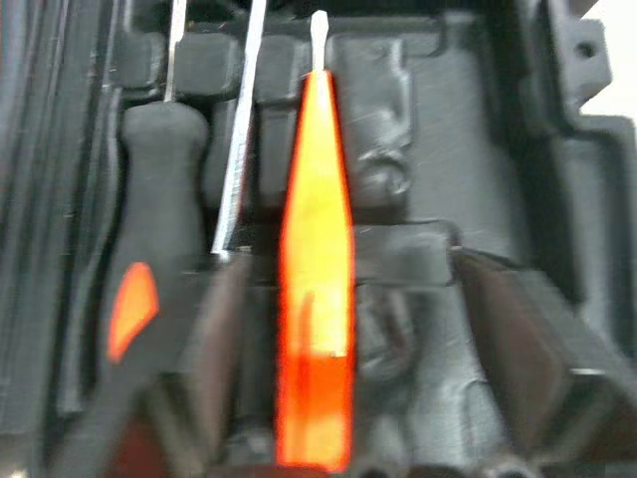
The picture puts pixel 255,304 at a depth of 10.4 cm.
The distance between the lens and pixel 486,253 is 11.2 cm.
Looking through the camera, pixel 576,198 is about 9.6 cm away.
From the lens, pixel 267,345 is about 10.1 cm away.
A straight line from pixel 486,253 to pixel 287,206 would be 5.8 cm long.
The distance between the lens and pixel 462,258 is 10.3 cm.
